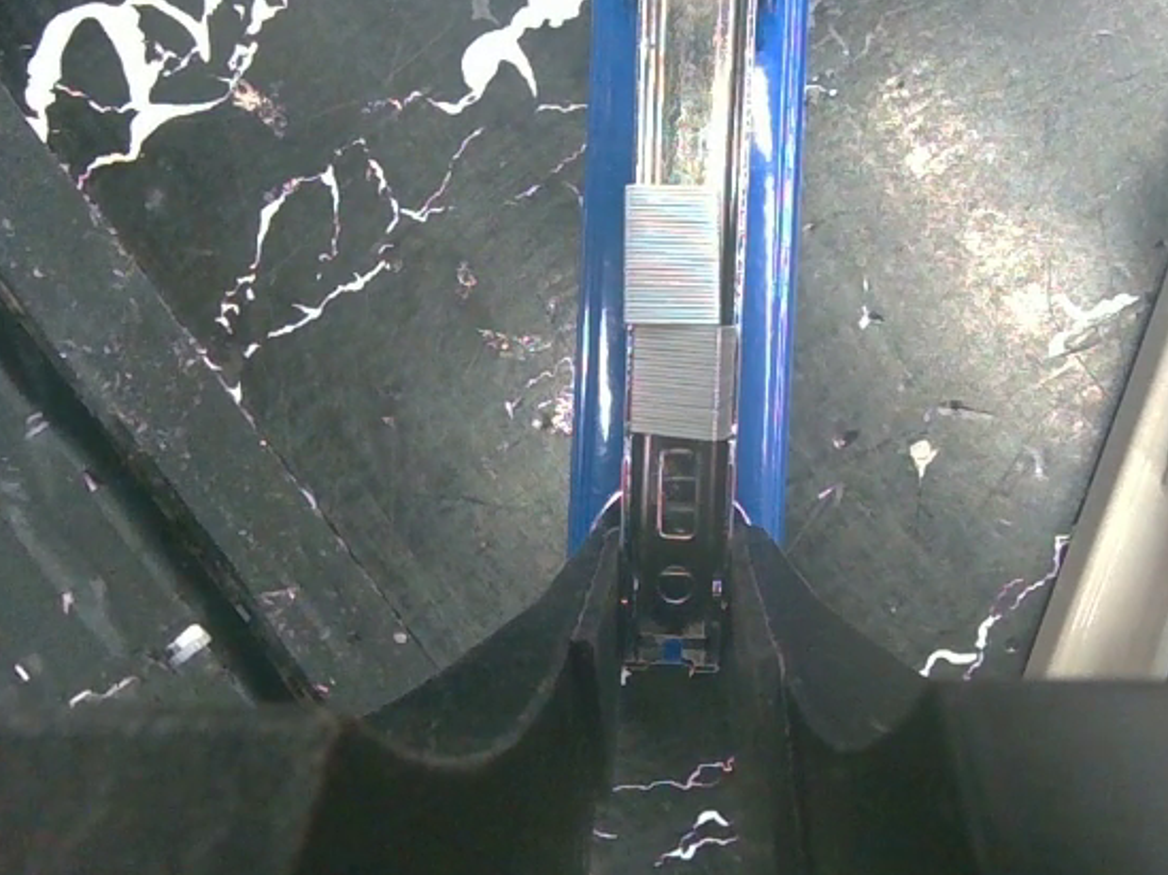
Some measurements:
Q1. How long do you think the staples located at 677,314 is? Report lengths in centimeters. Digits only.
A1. 2

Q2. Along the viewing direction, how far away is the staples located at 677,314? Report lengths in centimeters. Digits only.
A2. 13

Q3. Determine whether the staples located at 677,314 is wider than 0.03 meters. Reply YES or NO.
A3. NO

